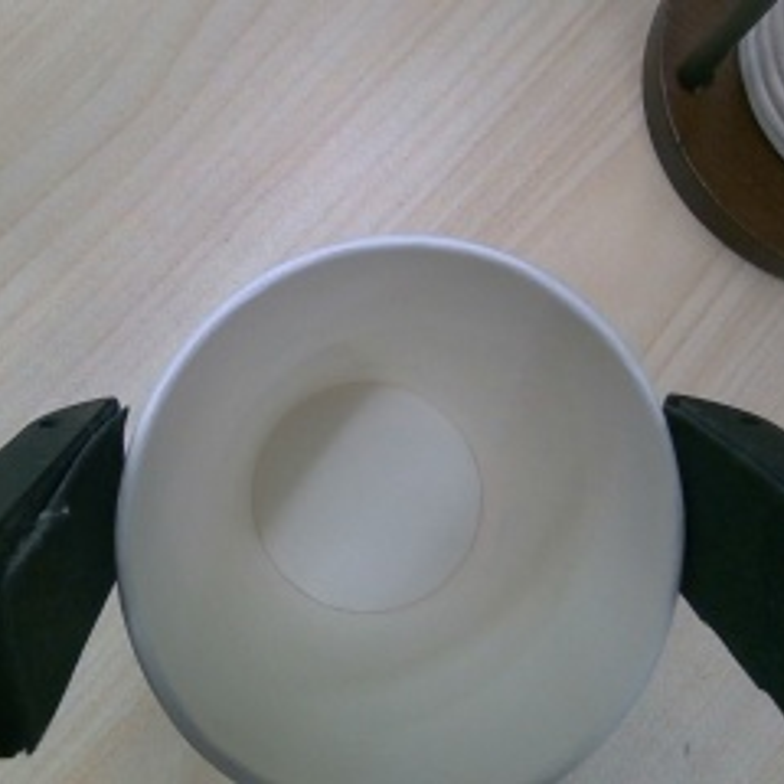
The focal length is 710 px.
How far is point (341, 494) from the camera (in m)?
0.140
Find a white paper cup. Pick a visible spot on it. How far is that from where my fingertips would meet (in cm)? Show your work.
Where the fingertips would meet: at (385, 432), depth: about 11.2 cm
White paper cup: at (400, 501), depth: about 13.8 cm
Ahead = object depth - fingertip depth = 13.8 - 11.2 = 2.6 cm
Right of the fingertips: about 0.5 cm
Down from the fingertips: about 1.5 cm
Distance = sqrt(ahead^2 + right^2 + down^2) = sqrt(2.6^2 + 0.5^2 + 1.5^2) = 3.0 cm
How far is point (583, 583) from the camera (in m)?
0.097
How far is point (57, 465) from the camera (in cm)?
7.8
